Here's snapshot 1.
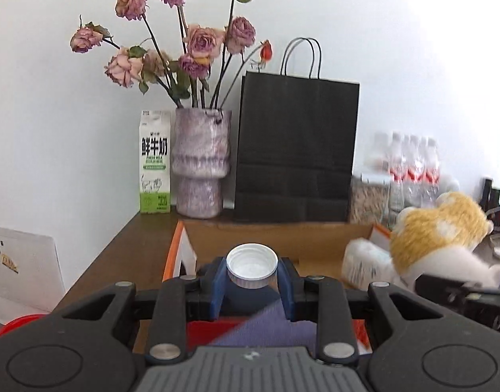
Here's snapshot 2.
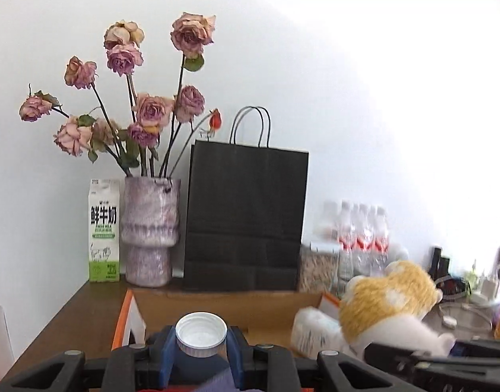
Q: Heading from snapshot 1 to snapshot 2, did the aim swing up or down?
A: Up.
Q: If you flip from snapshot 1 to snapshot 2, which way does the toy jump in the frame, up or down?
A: Down.
